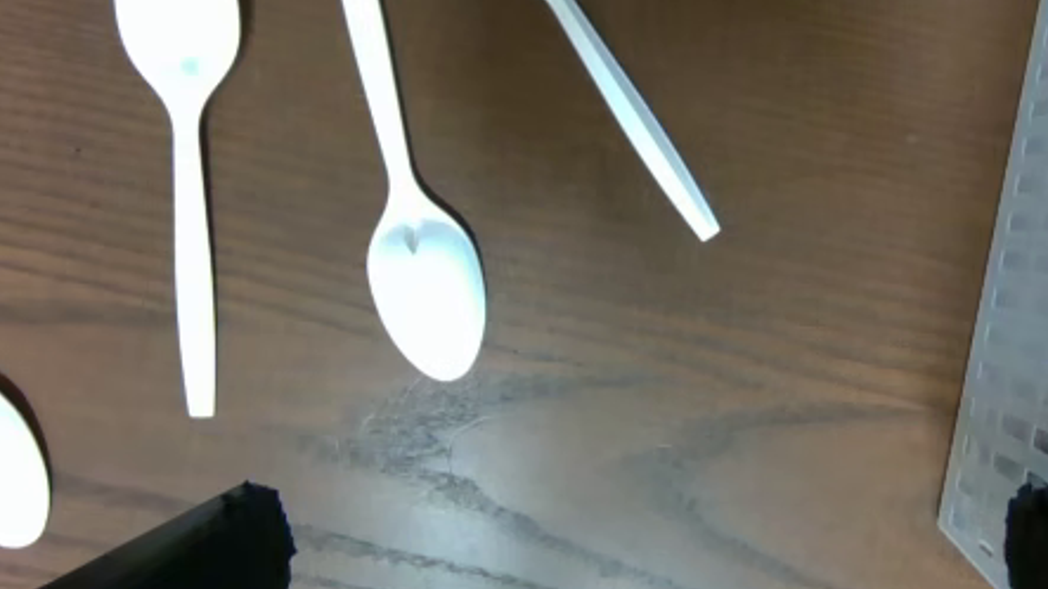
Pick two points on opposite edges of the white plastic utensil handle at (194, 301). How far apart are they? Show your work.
True span ≈ 10.2 cm
Edge pixels: (191, 111), (197, 417)
Span in pixels = √((197 − 191)² + (417 − 111)²) = 306 px
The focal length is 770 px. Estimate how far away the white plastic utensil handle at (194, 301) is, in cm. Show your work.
Distance = focal length × true span ÷ span in pixels = 770 × 10.2 ÷ 306 = 25.7 cm
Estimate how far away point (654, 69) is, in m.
0.268
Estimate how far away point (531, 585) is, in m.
0.275
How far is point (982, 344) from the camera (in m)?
0.279
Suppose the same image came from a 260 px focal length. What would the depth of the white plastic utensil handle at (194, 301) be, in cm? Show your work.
Distance = focal length × true span ÷ span in pixels = 260 × 10.2 ÷ 306 = 8.7 cm
